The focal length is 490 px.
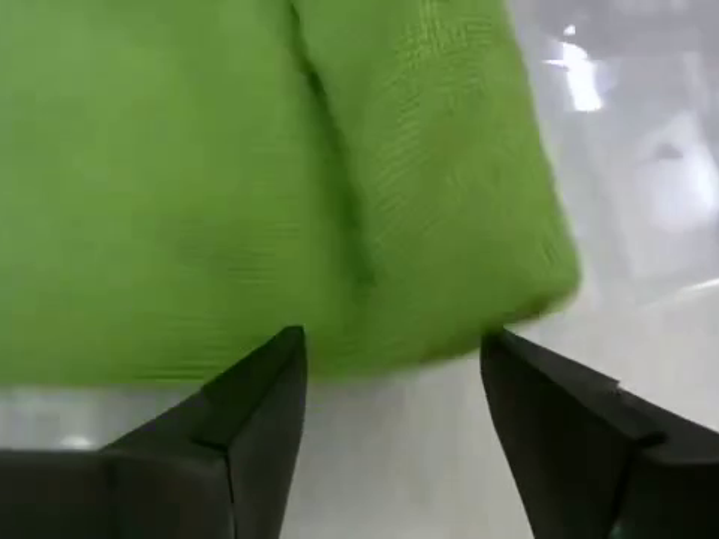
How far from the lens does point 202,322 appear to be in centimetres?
11.3

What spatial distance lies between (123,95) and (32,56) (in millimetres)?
22

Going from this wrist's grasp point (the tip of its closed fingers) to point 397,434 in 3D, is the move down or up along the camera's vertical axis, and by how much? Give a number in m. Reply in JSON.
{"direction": "down", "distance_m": 0.023}

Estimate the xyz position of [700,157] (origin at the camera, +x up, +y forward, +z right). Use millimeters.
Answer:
(45, 195, 136)

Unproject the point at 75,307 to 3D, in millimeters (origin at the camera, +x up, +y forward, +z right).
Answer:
(-8, 105, -63)

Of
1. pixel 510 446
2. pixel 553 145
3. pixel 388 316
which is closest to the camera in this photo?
pixel 510 446

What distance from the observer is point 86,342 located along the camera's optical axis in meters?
0.104

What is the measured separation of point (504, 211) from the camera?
108 mm

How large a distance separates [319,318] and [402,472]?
0.149 feet

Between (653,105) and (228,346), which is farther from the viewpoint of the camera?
(653,105)

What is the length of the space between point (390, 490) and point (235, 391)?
6.7 centimetres

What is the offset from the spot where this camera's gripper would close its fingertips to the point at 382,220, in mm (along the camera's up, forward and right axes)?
(32, 7, -3)

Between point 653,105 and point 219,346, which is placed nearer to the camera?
point 219,346

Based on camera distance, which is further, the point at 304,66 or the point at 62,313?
the point at 304,66

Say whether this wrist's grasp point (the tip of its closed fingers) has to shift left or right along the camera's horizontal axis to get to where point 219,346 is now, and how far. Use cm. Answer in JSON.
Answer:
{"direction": "left", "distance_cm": 4.1}

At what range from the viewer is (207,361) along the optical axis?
0.367ft

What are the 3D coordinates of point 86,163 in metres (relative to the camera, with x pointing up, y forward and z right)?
(0.025, 0.112, -0.064)

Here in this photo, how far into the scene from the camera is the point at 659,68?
0.653ft

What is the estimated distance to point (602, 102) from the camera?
0.182 meters

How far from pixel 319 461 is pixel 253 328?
36 mm

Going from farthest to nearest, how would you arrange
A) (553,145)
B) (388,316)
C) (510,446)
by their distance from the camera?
(553,145) → (388,316) → (510,446)

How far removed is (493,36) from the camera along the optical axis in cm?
11.2

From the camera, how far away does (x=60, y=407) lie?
10.0cm

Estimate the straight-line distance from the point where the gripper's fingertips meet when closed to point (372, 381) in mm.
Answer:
21

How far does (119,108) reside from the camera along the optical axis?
11.8cm

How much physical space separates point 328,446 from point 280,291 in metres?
0.040

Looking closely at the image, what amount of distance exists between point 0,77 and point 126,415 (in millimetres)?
83
